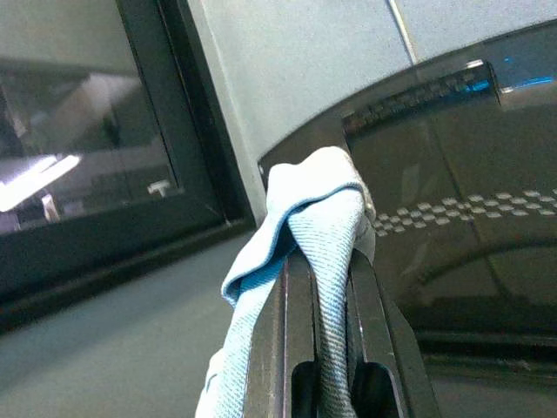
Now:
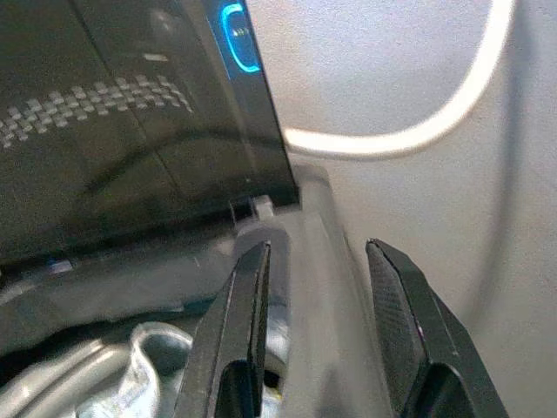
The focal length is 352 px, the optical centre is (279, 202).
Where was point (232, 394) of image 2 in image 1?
on the gripper
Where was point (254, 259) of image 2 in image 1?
on the gripper
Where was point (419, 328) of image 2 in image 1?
on the gripper
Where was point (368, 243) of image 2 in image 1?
on the gripper
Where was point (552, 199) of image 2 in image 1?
out of view
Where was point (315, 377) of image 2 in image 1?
out of view
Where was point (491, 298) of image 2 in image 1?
out of view
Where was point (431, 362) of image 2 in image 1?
on the gripper
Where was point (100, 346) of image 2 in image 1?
out of view
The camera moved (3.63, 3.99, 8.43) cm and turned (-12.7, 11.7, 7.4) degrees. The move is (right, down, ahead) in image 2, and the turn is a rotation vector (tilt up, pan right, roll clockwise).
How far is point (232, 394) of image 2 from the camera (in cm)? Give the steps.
In image 1: it moves with the camera, so can't triangulate
Depth ≈ 7.0 cm
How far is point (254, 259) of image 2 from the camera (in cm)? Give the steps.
In image 1: it moves with the camera, so can't triangulate
Depth ≈ 9.6 cm
